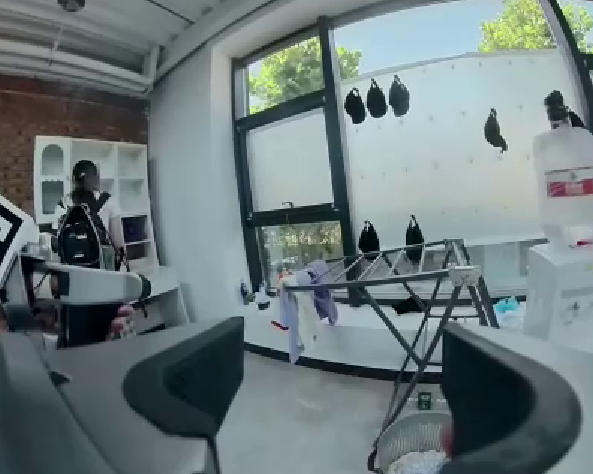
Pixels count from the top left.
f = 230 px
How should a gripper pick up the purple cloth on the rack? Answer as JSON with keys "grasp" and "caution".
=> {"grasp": "pinch a fold of the cloth and lift it up off the bar", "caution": "avoid snagging the rack or pulling it over"}
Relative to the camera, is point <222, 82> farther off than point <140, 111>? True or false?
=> False.
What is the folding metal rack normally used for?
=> Drying laundry
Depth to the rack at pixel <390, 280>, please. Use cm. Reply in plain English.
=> I'd estimate 65 cm.
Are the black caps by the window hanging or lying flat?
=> Hanging
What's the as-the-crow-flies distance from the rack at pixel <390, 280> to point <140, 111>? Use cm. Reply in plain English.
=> My estimate is 294 cm.
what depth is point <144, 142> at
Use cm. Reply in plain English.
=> About 223 cm from the camera.
